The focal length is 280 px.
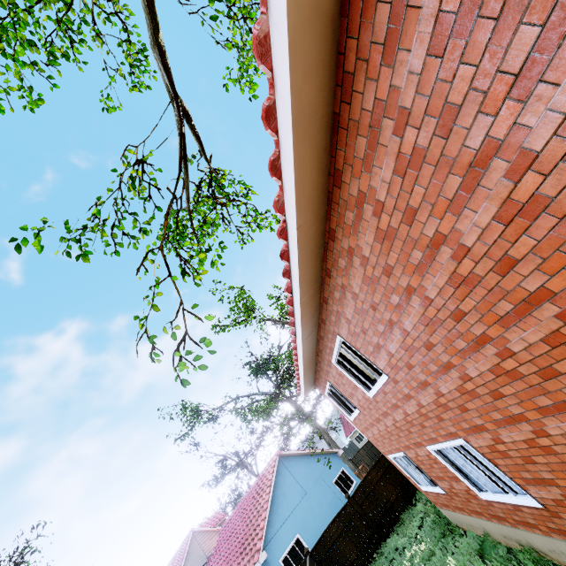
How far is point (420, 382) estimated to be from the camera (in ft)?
17.0

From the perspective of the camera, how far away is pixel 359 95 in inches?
105

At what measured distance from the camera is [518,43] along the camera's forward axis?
172 cm

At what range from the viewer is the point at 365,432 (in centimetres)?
1057

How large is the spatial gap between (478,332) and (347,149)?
265 centimetres

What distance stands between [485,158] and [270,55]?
6.73ft

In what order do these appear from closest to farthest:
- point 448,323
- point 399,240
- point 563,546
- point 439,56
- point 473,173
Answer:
point 439,56 → point 473,173 → point 399,240 → point 448,323 → point 563,546

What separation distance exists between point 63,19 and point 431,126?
946 centimetres

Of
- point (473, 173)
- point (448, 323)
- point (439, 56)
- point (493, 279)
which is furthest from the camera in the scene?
point (448, 323)

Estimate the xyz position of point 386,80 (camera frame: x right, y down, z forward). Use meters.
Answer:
(0.88, -1.72, 2.40)

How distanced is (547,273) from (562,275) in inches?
3.7

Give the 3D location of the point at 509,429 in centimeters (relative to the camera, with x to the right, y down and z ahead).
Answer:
(329, 212, 410)

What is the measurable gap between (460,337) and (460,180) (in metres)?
2.14

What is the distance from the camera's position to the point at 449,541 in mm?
9180

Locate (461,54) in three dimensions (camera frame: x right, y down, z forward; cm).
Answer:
(122, -157, 194)

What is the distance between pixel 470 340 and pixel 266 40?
3973mm

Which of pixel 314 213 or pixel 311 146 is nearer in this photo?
pixel 311 146

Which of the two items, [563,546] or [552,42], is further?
[563,546]

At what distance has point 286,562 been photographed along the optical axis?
51.1 ft

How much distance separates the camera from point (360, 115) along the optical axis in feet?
9.11

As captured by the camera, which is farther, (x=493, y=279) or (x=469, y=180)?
(x=493, y=279)

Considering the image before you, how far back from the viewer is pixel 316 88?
8.59ft

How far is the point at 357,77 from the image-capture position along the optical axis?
2562mm
